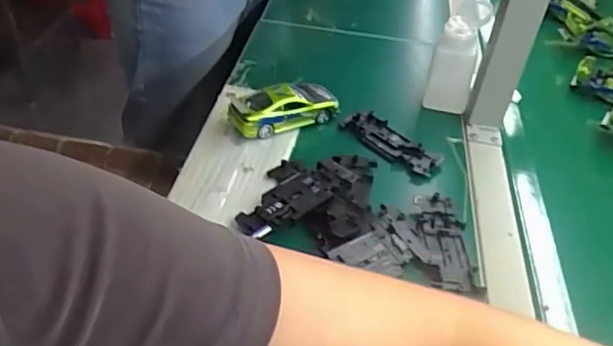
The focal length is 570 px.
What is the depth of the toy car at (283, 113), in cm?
65.7
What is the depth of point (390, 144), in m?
0.633
